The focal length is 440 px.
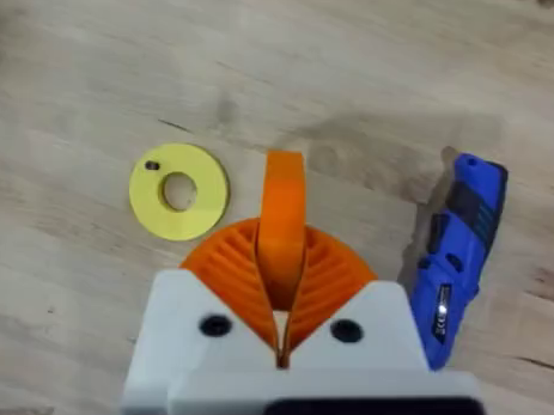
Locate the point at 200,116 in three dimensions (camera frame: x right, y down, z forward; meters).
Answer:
(-0.071, -0.085, 0.405)

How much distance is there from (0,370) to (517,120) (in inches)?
21.79

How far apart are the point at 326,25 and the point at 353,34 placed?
0.026 metres

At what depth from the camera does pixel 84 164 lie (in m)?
0.412

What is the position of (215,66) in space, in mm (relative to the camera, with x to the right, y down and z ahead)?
(-56, -130, 399)

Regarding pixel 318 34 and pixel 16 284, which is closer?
pixel 318 34

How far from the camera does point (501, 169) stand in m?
0.372

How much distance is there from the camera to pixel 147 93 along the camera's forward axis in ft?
1.324

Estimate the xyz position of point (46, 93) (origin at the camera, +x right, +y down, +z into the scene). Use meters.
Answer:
(-0.217, -0.107, 0.405)

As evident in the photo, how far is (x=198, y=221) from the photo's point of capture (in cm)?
40.1

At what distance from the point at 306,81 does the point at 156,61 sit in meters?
0.140

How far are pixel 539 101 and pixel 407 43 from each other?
0.424 feet

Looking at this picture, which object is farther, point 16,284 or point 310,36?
point 16,284

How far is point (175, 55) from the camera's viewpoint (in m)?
0.399

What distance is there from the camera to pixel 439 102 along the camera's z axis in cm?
39.9

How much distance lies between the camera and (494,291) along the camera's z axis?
16.39 inches

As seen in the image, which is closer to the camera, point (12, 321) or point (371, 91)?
point (371, 91)

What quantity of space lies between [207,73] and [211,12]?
0.054 m

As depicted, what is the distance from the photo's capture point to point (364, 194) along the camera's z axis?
410 mm

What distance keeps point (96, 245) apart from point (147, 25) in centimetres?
21.3

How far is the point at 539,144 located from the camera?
0.401 m
